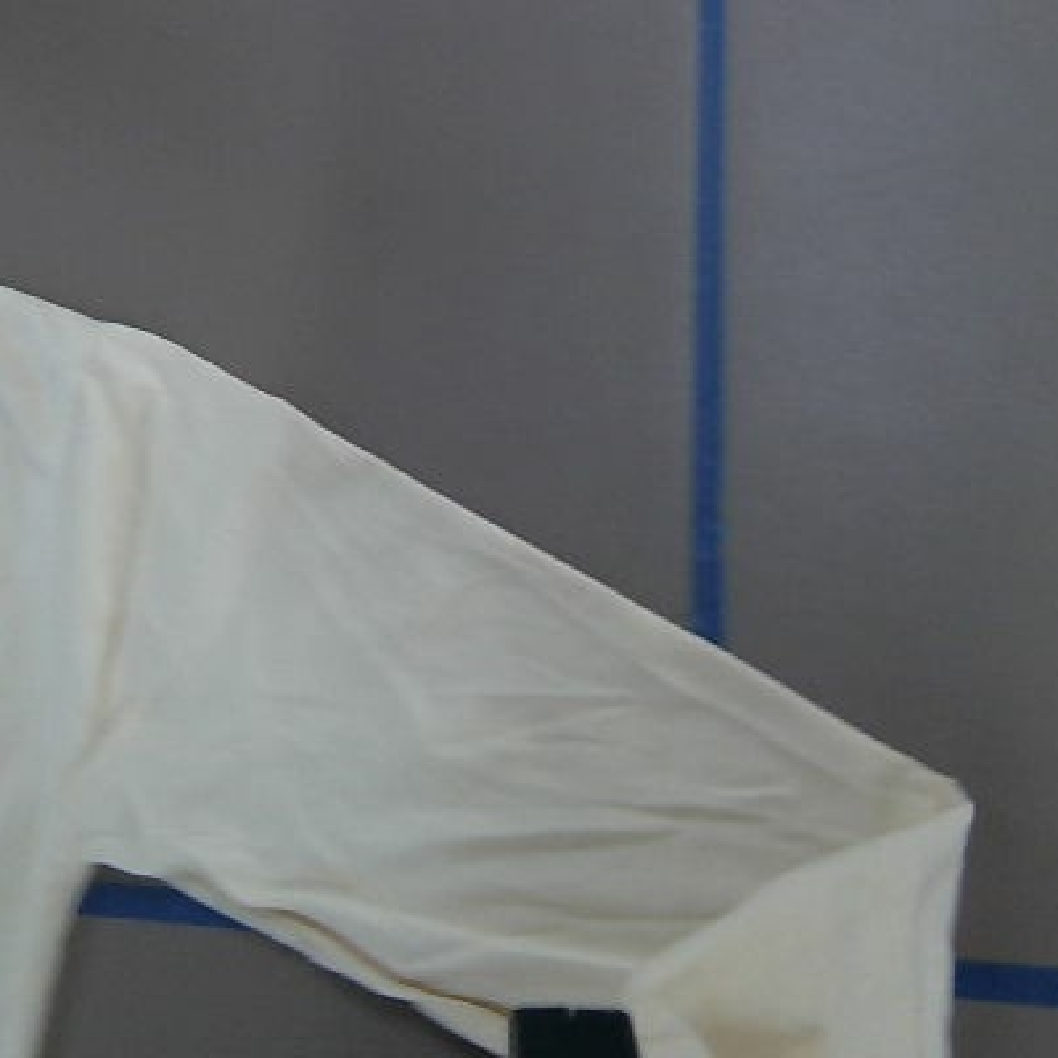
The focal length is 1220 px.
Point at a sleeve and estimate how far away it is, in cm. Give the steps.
Position in the image: (390, 739)
Opposite edges: (371, 987), (586, 577)
Span in the image = √((586 - 371)² + (987 - 577)²) = 463 px
Actual span ≈ 13.5 cm
Depth = focal length · actual span / span in the image = 1220 · 13.5 / 463 = 35.6 cm
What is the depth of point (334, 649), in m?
0.389
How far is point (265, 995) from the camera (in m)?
0.355
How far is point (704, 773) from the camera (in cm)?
35.8
